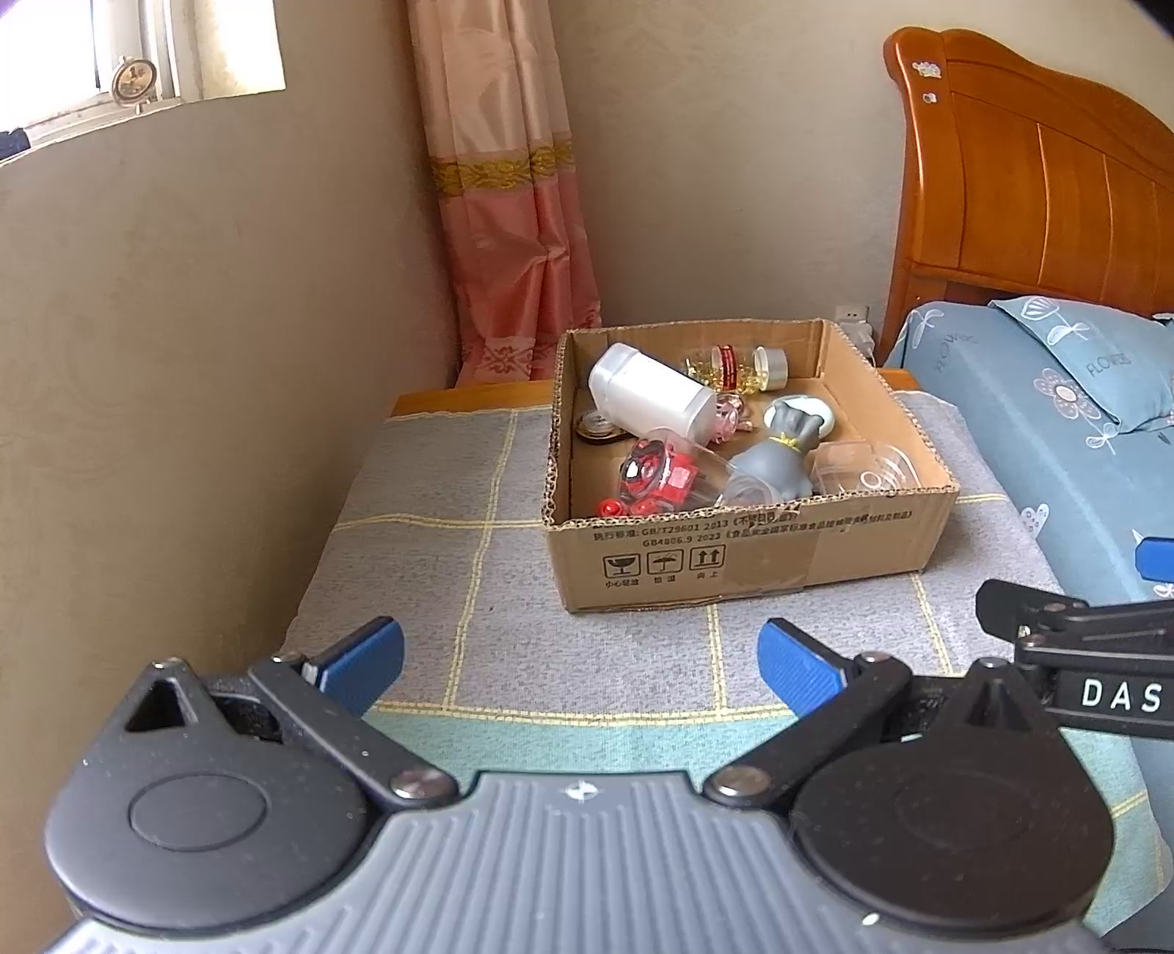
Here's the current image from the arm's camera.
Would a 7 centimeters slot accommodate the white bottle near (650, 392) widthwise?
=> yep
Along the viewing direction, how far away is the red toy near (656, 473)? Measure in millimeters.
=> about 344 millimeters
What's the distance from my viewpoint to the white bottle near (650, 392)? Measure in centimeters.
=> about 36.5 centimeters
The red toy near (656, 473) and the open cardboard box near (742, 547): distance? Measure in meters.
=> about 0.077 meters
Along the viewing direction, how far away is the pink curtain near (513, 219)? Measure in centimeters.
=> about 76.6 centimeters
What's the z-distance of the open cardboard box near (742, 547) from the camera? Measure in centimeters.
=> about 29.5 centimeters
